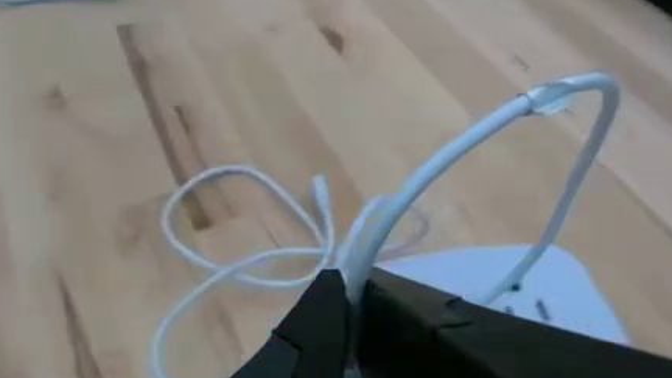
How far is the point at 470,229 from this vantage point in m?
0.263

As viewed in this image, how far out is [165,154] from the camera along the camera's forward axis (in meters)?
0.286

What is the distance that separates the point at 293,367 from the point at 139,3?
1.247 ft

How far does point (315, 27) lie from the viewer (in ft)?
1.186

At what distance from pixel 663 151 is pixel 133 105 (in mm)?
314

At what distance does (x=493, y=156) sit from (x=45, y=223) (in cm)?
24.8

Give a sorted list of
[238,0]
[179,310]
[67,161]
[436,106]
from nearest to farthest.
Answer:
[179,310], [67,161], [436,106], [238,0]

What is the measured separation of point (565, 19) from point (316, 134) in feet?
0.684

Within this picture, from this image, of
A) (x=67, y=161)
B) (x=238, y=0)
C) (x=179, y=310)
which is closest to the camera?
(x=179, y=310)

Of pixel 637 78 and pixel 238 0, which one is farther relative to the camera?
pixel 238 0

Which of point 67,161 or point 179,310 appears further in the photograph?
point 67,161

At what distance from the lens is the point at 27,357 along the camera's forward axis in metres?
0.210

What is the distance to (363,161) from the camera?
0.944 feet

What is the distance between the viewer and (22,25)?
1.166 feet

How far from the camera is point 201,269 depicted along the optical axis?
242 millimetres

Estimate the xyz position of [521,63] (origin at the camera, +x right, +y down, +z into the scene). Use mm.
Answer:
(121, -82, 344)

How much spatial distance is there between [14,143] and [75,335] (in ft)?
0.453

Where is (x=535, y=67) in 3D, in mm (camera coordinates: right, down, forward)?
(129, -79, 342)

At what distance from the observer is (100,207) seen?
0.261 meters

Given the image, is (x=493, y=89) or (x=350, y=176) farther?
(x=493, y=89)

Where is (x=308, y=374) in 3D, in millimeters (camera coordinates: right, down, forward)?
(-3, 23, 61)

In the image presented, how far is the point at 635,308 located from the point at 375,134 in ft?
0.508

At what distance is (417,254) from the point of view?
25.2 centimetres
